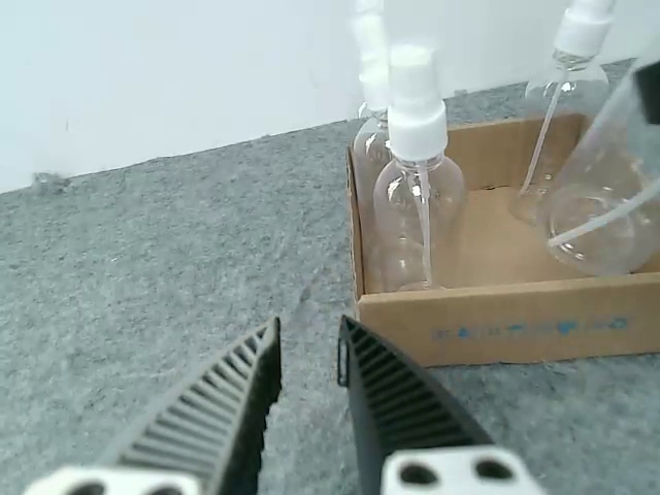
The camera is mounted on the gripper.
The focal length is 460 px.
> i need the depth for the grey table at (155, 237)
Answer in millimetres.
381 mm, roughly.
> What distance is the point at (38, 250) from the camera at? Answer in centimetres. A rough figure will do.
Somewhere near 39 cm.
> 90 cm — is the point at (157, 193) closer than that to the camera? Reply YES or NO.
YES
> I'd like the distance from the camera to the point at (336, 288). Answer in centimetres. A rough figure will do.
Close to 32 cm.
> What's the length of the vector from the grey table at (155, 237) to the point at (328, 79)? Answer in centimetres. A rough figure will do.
Approximately 23 cm.
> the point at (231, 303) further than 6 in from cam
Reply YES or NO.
YES
